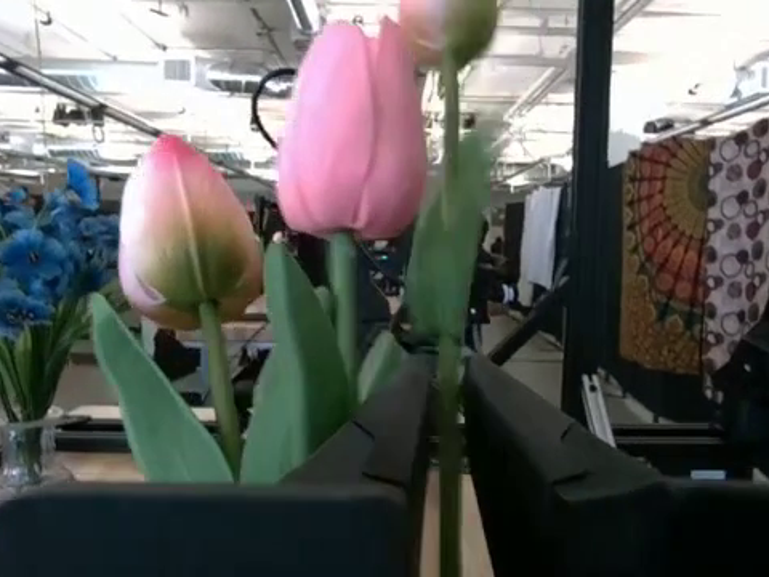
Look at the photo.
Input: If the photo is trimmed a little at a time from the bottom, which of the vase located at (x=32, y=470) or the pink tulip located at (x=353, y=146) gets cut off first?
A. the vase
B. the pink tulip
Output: A. the vase
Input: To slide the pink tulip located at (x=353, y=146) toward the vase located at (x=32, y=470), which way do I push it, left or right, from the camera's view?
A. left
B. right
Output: A. left
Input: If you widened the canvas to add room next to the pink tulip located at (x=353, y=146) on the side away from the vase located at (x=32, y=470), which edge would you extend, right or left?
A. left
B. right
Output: B. right
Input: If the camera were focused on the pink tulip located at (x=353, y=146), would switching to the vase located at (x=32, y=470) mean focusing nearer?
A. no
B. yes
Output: A. no
